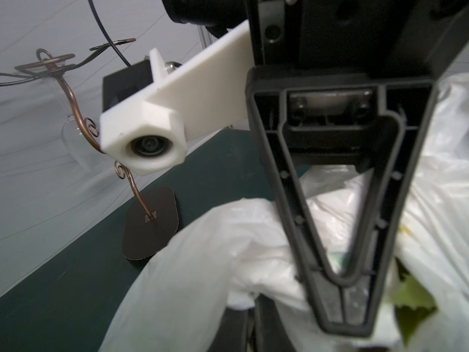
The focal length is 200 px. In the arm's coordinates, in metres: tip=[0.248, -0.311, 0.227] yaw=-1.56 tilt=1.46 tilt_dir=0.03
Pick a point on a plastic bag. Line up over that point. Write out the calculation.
Plastic bag: pixel (466, 242)
Where the gripper would land: (251, 281)
Gap right in the picture ≈ 0.071 m
Gap up in the picture ≈ -0.014 m, after correcting for the viewing angle (in raw pixels, the point is above the landing spot)
Picture right, in the arm's axes = (cos(yaw), sin(yaw)) = (cos(-1.56), sin(-1.56)) = (0.011, -1.000)
Picture up, in the arm's axes = (-sin(yaw), cos(yaw)) = (1.000, 0.011)
Move = gap right × picture right + gap up × picture up = 0.071 × (0.011, -1.000) + (-0.014) × (1.000, 0.011) = (-0.013, -0.071) m
Goal = tip + move = (0.248, -0.311) + (-0.013, -0.071) = (0.235, -0.382) m
Length of the move = √((-0.013)² + (-0.071)²) = 0.072 m
Already lined up (within 0.02 m)? 0.072 ≥ 0.02, so no
